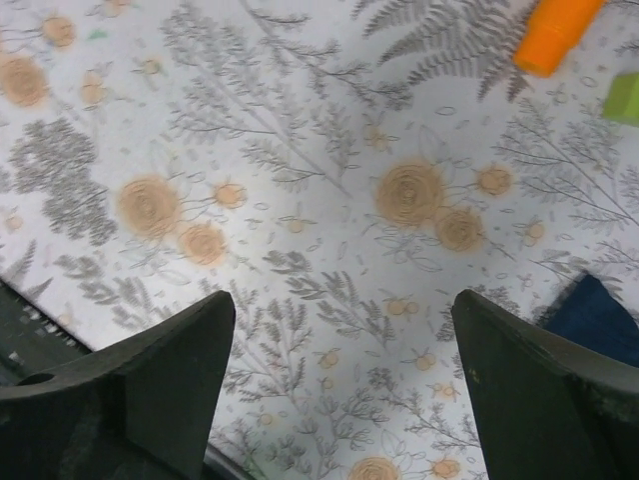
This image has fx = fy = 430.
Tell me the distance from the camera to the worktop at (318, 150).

27.7 cm

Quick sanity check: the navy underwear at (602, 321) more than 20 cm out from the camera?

yes

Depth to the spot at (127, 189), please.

28.9 cm

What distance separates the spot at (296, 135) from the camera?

27.6 cm

